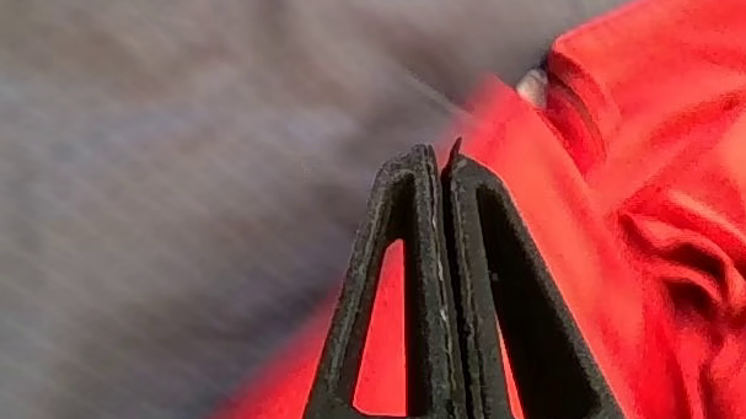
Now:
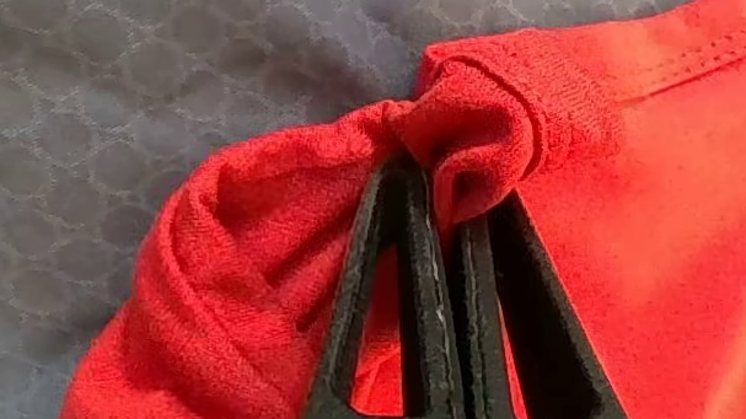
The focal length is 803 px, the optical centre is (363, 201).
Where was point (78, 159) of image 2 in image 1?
[306, 1]
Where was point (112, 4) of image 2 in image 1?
out of view
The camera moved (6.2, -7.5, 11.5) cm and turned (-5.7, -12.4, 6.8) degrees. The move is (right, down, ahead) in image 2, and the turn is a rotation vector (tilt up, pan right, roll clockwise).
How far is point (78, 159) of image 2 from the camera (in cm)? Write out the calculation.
Match in image 1: (306, 1)
Lens distortion: small
With the camera's turn undone = (306, 1) rotated by (5.7, 12.4, -6.8) degrees = (452, -90)
Parallax in x = 452 - 78 = 374 px
Pixels from centre = 452 - 363 = 89 px
Depth = (focal length × move right - pixels from centre × move ahead) / parallax = (803 × 6.2 - 89 × 11.5) / 374 = (4978.6 - 1023.5) / 374 = 3955.1 / 374 = 10.6 cm
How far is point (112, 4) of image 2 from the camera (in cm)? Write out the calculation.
Match in image 1: out of view, so can't triangulate
Depth ≈ 10.4 cm
